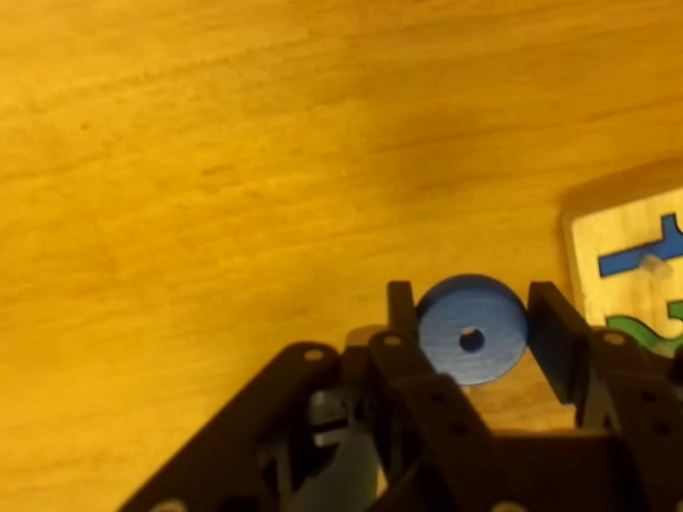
Question: What's the camera's distance to the spot at pixel x=658, y=249 in inches? No need to be exact. Return JSON.
Answer: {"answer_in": 8}

Question: What's the camera depth reading for the disc at x=449, y=338 in inches? No need to be exact. Return JSON.
Answer: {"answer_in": 6}

Question: what depth is the slab at x=620, y=298 at
I need it in inches. No need to be exact. Return JSON.
Answer: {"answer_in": 8}

Question: Nearer to camera: the spot at pixel x=625, y=422, or the spot at pixel x=95, y=293? Return JSON.
Answer: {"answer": "spot at pixel x=625, y=422"}

Question: How far does the spot at pixel x=177, y=432 lie from the point of view of this shot in inches? No need to be exact. Return JSON.
Answer: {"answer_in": 10}

